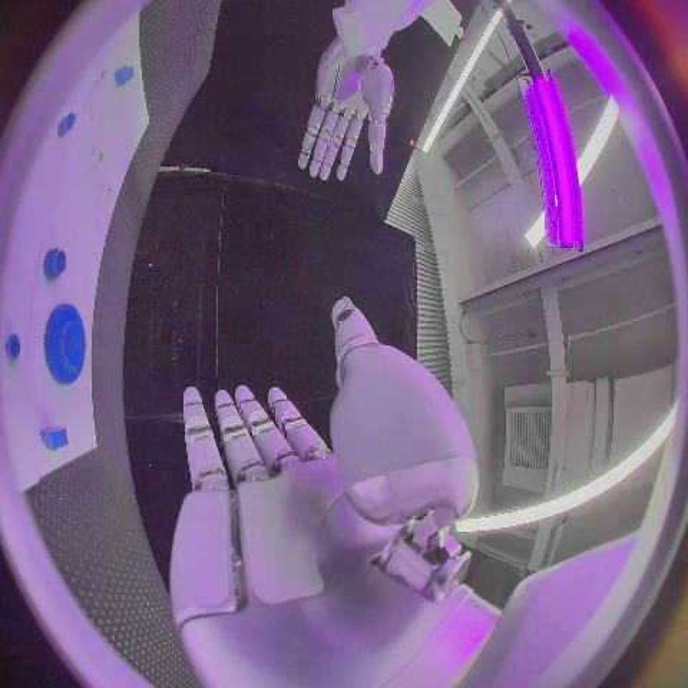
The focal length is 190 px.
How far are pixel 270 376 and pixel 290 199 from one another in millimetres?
625

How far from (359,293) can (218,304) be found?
598 millimetres

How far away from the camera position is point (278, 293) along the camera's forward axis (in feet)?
2.434

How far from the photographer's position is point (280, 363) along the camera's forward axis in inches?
28.93

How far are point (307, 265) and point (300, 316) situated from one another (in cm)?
17.6

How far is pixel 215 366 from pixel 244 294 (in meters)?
0.247

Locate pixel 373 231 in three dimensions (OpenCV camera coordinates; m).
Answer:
(0.183, -0.465, 0.918)

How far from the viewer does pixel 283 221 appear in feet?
2.467

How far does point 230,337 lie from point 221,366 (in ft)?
0.309

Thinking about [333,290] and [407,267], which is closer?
[333,290]

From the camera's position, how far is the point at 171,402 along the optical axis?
556 millimetres

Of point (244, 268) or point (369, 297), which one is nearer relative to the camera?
point (244, 268)

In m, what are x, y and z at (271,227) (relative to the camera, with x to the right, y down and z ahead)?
(-0.279, -0.398, 0.733)

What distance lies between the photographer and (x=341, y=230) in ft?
2.795

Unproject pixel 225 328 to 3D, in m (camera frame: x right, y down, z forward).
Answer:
(-0.427, -0.048, 0.666)

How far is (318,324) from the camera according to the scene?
2.612 ft

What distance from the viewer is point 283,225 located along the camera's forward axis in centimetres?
75.1

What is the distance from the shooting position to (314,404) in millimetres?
759

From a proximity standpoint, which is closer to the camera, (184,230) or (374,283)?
(184,230)

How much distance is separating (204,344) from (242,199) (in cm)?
51.2

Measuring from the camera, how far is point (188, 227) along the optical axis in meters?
0.592
